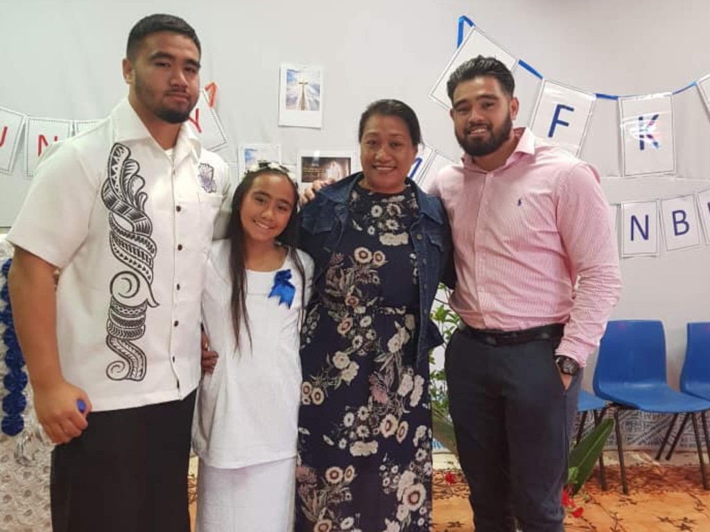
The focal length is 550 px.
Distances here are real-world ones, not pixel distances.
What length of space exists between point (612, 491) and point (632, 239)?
137cm

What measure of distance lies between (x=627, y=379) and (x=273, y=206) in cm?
240

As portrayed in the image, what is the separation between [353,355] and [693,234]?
254 cm

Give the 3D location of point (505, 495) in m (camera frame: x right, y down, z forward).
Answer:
(0.49, 0.74, 1.78)

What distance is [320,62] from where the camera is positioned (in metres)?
2.88

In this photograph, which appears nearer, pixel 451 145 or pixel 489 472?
pixel 489 472

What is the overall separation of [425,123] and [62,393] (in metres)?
2.33

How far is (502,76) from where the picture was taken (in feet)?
5.29

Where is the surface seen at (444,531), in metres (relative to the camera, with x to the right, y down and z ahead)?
(0.38, 1.13, 2.35)

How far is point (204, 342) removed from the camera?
153 cm

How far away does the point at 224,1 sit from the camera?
2758 millimetres

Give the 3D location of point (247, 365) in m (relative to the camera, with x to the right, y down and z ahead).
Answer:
(-0.29, 0.27, 1.50)

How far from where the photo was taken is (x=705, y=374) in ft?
9.95

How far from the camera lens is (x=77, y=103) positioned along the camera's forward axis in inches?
106

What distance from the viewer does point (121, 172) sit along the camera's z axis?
126cm

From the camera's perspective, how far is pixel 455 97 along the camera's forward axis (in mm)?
1649

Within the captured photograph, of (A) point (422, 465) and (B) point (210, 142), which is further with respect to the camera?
(B) point (210, 142)

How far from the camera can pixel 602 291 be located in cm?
153

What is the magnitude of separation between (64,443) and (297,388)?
1.95 ft

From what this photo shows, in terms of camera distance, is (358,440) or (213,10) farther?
(213,10)

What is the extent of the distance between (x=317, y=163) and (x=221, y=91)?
0.61 m
